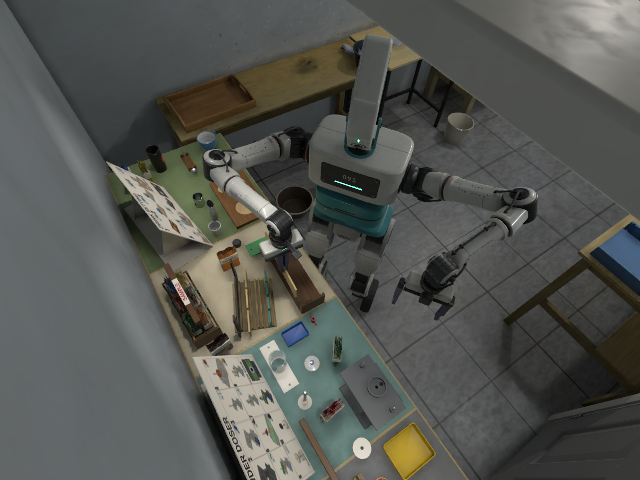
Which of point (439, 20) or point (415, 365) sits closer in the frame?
point (439, 20)

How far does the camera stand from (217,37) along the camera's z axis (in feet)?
6.615

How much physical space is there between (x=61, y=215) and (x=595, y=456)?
1.798 metres

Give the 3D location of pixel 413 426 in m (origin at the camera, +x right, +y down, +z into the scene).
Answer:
(0.305, 0.608, 1.190)

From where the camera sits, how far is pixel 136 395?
597 millimetres

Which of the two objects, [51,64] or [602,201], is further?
[602,201]

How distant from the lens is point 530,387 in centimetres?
205.0

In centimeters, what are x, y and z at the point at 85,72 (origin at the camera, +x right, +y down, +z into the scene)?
(-114.8, -82.0, 178.7)

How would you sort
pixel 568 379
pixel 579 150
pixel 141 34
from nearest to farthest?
1. pixel 579 150
2. pixel 141 34
3. pixel 568 379

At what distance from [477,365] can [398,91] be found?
2.351 m

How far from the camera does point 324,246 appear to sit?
1.761 meters

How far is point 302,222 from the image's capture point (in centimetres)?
260.5

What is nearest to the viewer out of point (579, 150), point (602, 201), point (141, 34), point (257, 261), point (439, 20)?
point (579, 150)

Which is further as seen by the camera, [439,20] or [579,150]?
[439,20]

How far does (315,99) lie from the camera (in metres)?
2.168

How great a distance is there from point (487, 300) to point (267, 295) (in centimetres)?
160.2

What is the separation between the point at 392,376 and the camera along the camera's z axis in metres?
1.277

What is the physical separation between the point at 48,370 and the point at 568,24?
0.501m

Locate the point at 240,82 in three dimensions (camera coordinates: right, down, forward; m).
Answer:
(-0.452, -0.895, 2.075)

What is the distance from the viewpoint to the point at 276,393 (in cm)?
123.2

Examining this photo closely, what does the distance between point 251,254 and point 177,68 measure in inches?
48.90

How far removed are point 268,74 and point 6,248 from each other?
2082 millimetres

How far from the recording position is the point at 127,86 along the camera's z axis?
6.375ft
